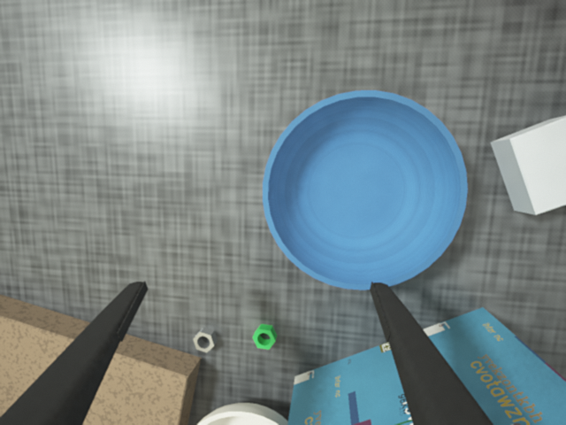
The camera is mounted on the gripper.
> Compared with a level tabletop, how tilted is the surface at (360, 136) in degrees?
24
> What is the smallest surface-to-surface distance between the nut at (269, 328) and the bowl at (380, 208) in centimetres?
5.5
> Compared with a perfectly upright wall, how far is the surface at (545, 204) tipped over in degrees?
90
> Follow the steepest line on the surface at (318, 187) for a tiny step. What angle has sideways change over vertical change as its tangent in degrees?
90
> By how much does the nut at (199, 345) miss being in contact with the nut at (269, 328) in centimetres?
2.7
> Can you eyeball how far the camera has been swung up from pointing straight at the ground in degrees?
11
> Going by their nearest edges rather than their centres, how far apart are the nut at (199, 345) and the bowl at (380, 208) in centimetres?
8.2
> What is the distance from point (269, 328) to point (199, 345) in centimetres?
4.9
